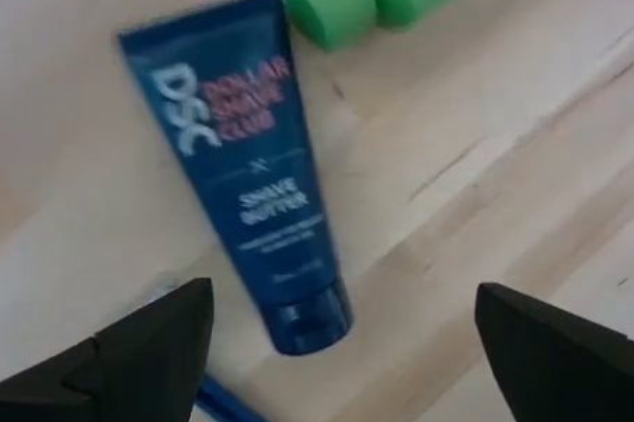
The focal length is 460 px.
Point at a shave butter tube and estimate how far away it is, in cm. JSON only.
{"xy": [246, 167], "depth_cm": 12.3}
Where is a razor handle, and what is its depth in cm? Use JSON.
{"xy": [246, 419], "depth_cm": 16.6}
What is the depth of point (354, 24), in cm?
11.4
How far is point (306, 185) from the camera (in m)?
0.127
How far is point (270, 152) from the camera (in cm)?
12.4
